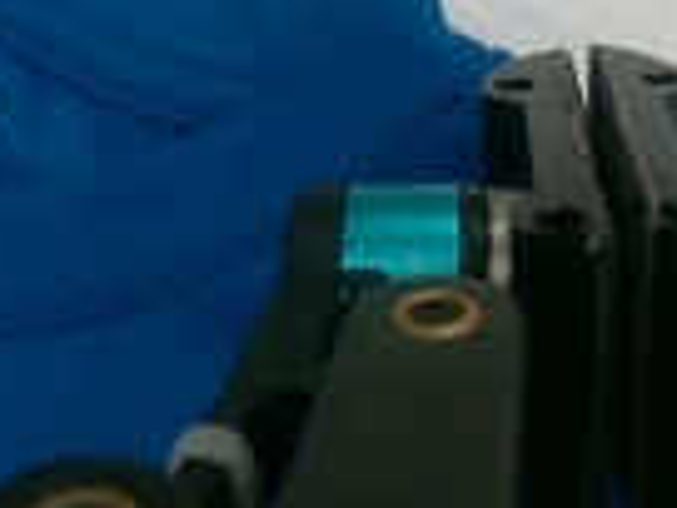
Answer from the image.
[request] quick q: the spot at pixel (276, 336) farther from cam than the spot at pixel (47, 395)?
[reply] nope
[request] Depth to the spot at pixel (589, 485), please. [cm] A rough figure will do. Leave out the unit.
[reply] 9
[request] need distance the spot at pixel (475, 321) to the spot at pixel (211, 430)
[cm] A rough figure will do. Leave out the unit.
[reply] 2
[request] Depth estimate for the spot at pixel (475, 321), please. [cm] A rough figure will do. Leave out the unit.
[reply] 7
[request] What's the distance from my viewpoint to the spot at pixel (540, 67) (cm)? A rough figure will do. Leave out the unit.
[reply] 11
